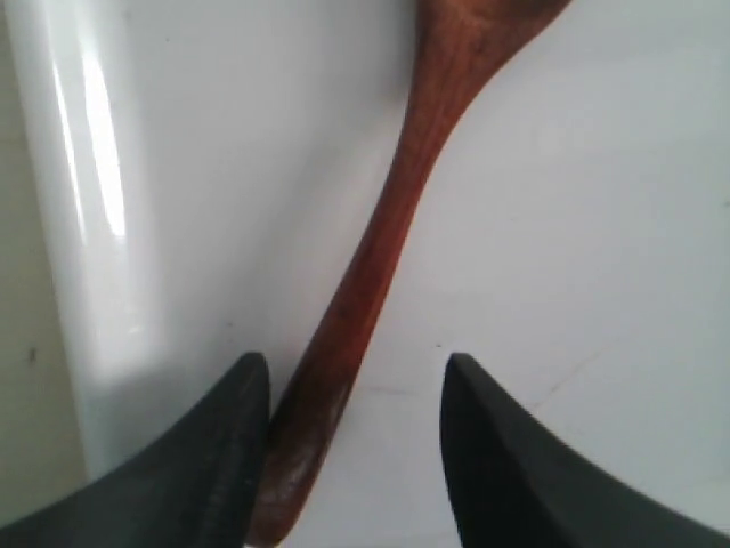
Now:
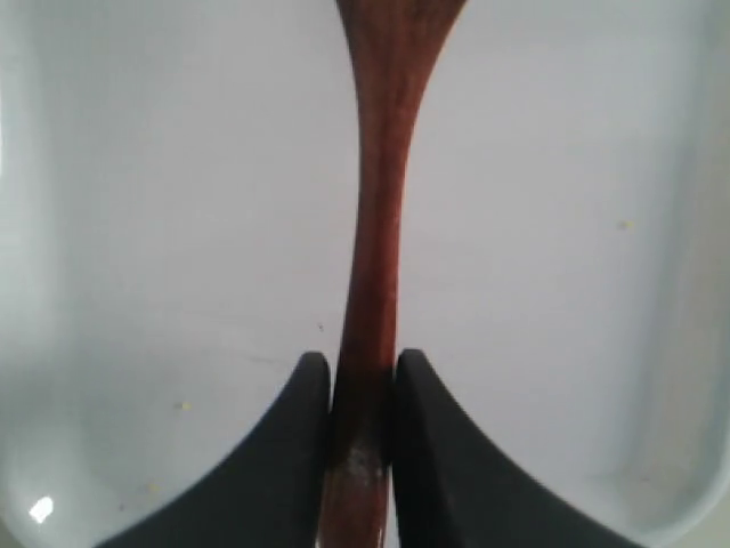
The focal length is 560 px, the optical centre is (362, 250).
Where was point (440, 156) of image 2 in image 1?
[541, 159]
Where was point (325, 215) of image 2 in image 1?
[431, 233]
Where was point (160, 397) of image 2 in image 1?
hidden
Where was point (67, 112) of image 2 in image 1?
[164, 158]
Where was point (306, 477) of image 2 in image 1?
on the gripper
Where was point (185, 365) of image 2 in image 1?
hidden
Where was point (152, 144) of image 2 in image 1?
[252, 181]
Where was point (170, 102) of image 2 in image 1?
[267, 136]
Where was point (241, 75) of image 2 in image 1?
[336, 101]
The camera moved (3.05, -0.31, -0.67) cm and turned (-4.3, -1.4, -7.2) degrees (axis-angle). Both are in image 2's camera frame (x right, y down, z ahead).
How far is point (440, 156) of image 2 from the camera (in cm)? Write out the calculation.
Same point in image 1: (541, 159)
Lens distortion: small
Without the rotation = (541, 159) rotated by (4.3, 1.4, 7.2) degrees = (572, 139)
Shift in x = 572 - 440 = 132 px
Pixels from centre = 572 - 362 = 210 px
Depth = (focal length * move right - pixels from centre * move ahead) / shift = (560 * 3.05 - 210 * (-0.67)) / 132 = (1708 - (-140.7)) / 132 = 1848.7 / 132 = 14.0 cm
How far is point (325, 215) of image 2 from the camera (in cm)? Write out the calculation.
Same point in image 1: (431, 233)
Lens distortion: small
Without the rotation = (431, 233) rotated by (4.3, 1.4, 7.2) degrees = (450, 200)
Shift in x = 450 - 325 = 125 px
Pixels from centre = 450 - 362 = 88 px
Depth = (focal length * move right - pixels from centre * move ahead) / shift = (560 * 3.05 - 88 * (-0.67)) / 125 = (1708 - (-58.96)) / 125 = 1766.96 / 125 = 14.1 cm
